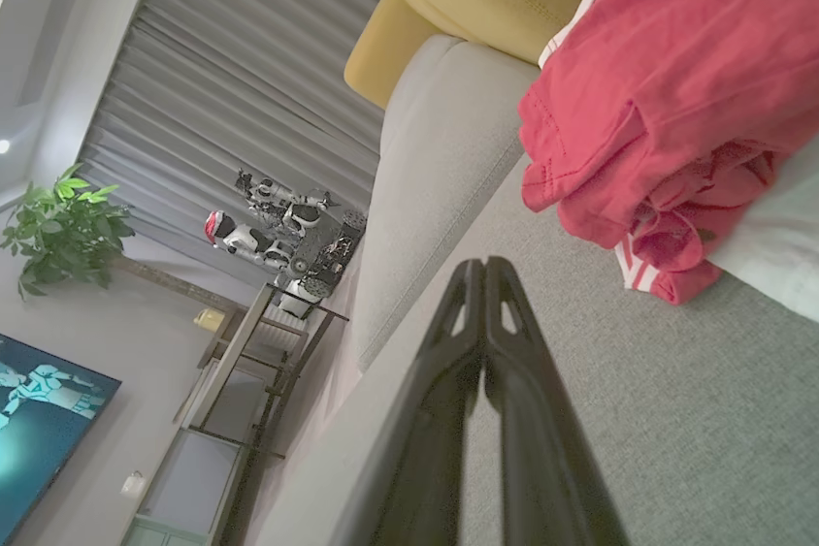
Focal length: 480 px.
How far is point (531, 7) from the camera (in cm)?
54.9
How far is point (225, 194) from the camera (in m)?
3.88
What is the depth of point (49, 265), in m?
2.98
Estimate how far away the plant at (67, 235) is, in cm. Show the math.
Actual span ≈ 65.4 cm
Endpoints: (48, 187), (86, 282)
Span in the image = sqrt((86 - 48)^2 + (282 - 187)^2) = 102 px
Depth = focal length * actual span / span in the image = 480 * 65.4 / 102 = 307.8 cm
